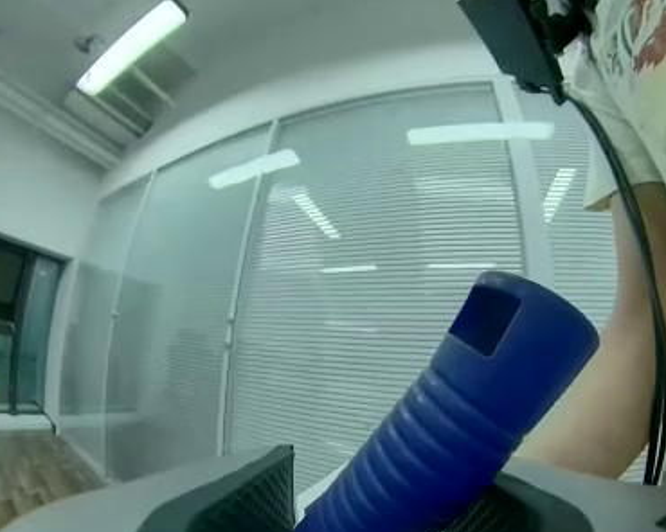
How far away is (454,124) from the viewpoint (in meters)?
1.136

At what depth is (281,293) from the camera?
1.171m

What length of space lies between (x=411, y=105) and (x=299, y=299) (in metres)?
1.109

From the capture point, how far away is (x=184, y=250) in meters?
1.558

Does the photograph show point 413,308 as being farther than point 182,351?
No

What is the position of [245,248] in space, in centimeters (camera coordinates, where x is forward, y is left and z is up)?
(133.2, 43.0, 9.0)

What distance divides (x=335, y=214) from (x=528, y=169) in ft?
2.708

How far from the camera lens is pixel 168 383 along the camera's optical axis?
4.213 feet

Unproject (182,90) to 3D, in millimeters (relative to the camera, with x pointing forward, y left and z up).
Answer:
(2583, 1617, 1917)

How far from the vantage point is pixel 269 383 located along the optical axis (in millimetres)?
1048

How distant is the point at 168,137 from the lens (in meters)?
2.247

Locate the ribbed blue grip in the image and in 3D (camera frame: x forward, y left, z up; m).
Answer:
(434,455), at (0.061, -0.028, -0.053)

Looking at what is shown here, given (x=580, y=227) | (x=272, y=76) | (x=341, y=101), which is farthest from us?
(x=272, y=76)

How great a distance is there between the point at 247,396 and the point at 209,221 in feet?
3.298

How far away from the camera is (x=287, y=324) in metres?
1.109

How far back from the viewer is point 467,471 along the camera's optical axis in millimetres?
59

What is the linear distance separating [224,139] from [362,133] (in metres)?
1.026
